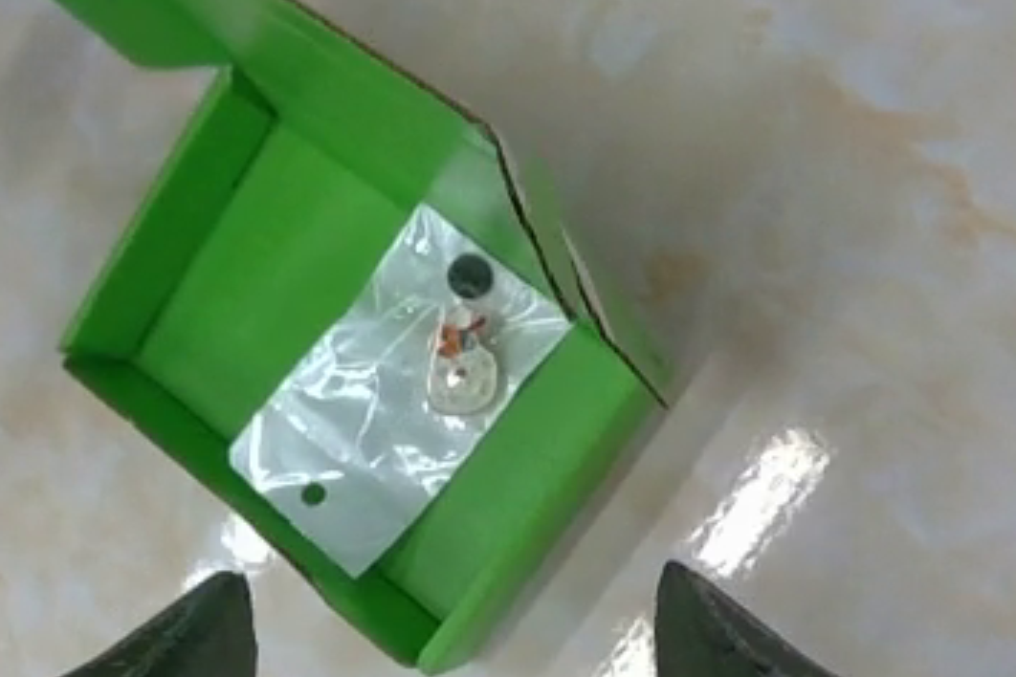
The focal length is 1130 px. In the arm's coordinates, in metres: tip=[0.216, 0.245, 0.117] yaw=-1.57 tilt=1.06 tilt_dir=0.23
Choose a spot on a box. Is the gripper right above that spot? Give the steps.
Box: at (515, 491)
Where the gripper would land: (638, 597)
Error right in the picture ≈ -0.027 m
Error up in the picture ≈ 0.024 m
Picture right, in the arm's axes = (cos(yaw), sin(yaw)) = (cos(-1.57), sin(-1.57)) = (0.001, -1.000)
Picture up, in the arm's axes = (-sin(yaw), cos(yaw)) = (1.000, 0.001)
Move = error right × picture right + error up × picture up = -0.027 × (0.001, -1.000) + 0.024 × (1.000, 0.001) = (0.024, 0.027) m
Goal = tip + move = (0.216, 0.245) + (0.024, 0.027) = (0.240, 0.272) m
Distance to move = √(0.024² + 0.027²) = 0.036 m
Lined up (within 0.02 m)? 0.036 ≥ 0.02, so no
